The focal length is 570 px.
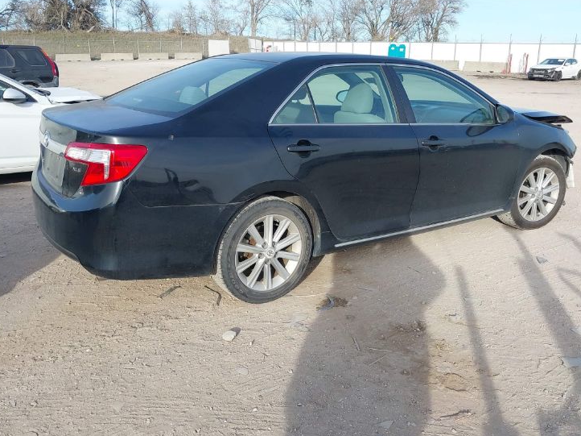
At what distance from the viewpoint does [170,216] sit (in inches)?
133

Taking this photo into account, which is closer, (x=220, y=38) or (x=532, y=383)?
(x=532, y=383)

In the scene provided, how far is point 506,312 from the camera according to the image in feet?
12.8

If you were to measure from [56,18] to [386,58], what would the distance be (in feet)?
240

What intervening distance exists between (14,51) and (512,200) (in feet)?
44.0

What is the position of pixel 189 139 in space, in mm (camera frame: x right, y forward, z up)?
(-602, 3375, 465)

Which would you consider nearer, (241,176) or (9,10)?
(241,176)

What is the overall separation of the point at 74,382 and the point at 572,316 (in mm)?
3141

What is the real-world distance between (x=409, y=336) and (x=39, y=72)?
1374 centimetres

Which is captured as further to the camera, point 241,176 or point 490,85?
point 490,85

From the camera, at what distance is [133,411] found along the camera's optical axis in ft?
9.14

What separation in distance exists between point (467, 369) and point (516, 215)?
2640 mm

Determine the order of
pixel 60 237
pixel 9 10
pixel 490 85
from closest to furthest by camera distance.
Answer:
pixel 60 237 → pixel 490 85 → pixel 9 10

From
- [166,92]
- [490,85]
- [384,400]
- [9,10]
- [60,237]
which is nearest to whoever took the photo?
[384,400]

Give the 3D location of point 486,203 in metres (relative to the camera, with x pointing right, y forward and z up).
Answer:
(1.72, 5.04, 0.13)

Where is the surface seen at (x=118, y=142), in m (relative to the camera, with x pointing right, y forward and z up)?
(-0.97, 3.20, 0.43)

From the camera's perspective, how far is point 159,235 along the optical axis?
338 cm

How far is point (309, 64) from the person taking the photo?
4053mm

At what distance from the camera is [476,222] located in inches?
231

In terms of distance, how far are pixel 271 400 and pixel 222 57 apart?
2.90 m

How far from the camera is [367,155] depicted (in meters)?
4.08

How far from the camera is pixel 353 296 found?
4099 millimetres

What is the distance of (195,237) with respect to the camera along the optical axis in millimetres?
3495
